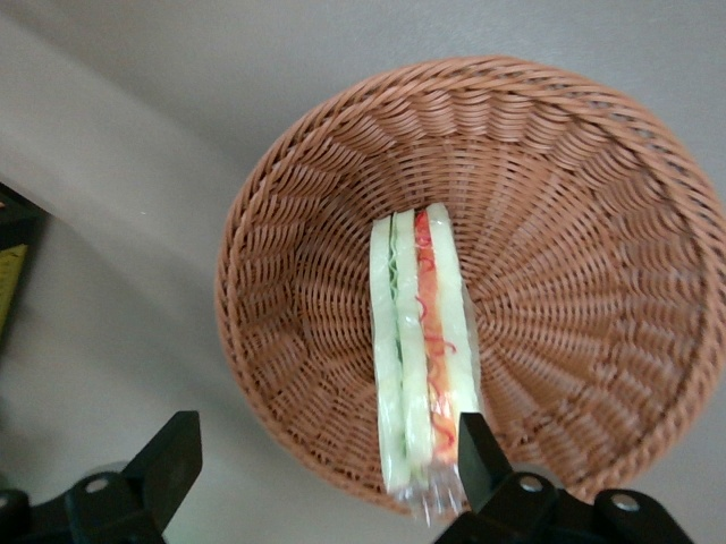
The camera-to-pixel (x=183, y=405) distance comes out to 37.7 centimetres.
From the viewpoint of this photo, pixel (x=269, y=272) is 29.2 centimetres away.
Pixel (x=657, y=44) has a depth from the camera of 23.9 centimetres.
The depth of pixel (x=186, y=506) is 42.1 centimetres.
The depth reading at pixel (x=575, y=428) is 29.7 centimetres.
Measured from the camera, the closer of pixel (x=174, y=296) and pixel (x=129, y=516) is pixel (x=129, y=516).
